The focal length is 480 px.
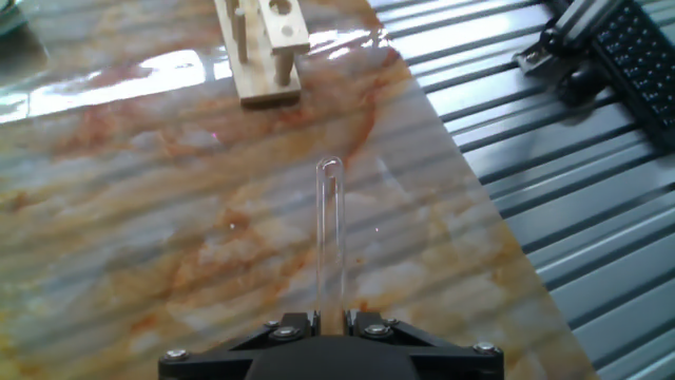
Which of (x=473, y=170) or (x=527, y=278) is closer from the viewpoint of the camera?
(x=527, y=278)

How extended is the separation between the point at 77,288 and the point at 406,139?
13.02 inches

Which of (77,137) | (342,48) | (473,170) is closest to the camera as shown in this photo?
(77,137)

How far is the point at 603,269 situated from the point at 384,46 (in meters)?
0.33

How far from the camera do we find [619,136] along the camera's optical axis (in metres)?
0.55

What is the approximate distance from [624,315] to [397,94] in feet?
1.03

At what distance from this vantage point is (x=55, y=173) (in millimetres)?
423

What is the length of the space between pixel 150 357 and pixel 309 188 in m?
0.20

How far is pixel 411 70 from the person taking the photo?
540mm

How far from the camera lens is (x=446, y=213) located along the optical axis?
472mm

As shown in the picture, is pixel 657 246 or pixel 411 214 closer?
pixel 411 214

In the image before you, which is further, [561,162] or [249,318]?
[561,162]

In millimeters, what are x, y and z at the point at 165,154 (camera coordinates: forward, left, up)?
(447, 164, 29)

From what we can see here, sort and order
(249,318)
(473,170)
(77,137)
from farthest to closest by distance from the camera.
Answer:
(473,170), (77,137), (249,318)

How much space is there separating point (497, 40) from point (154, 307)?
18.80 inches

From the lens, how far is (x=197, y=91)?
48.0 cm

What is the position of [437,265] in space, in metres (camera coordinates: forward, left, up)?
(0.449, -0.091, -0.075)

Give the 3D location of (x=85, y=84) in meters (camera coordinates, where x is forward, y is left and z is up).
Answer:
(0.462, 0.246, 0.097)

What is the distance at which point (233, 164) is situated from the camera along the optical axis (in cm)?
45.5

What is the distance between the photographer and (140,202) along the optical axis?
0.42 m

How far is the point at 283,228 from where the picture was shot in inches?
17.23

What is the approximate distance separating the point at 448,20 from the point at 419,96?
0.407ft

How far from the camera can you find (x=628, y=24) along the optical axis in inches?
23.57
